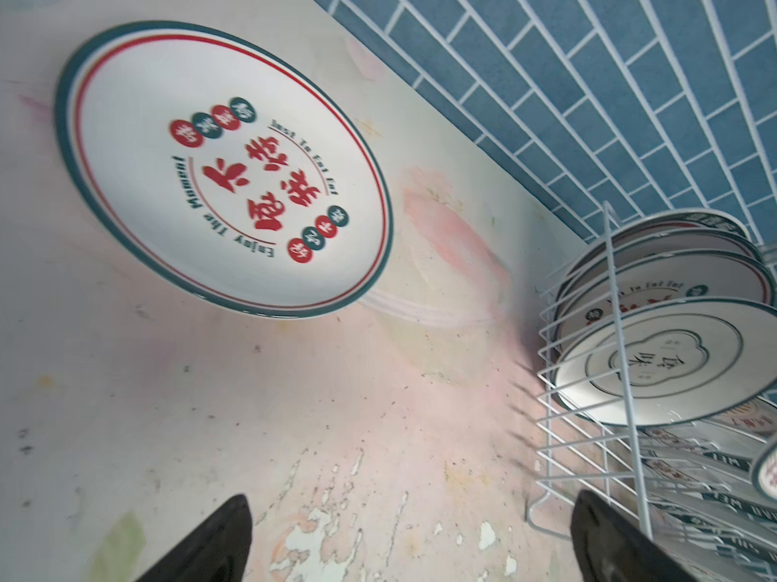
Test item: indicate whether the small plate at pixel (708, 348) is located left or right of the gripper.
Confirmed: right.
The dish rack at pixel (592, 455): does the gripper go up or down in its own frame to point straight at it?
To aim directly at the dish rack at pixel (592, 455), the end effector must shift, in its own frame, down.
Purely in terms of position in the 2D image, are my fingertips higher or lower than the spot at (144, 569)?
The fingertips are higher in the 2D image.
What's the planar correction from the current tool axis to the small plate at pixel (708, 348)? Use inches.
The gripper should go 11.4 in to the right and 3.0 in down.
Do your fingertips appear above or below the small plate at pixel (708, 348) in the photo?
The fingertips appear below the small plate at pixel (708, 348) in the photo.
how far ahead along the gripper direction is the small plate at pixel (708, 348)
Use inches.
8.0 in or so.
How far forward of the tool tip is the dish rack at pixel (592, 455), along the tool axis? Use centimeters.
Roughly 23.2 cm.
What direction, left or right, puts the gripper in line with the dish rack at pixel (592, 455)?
I'd say right.
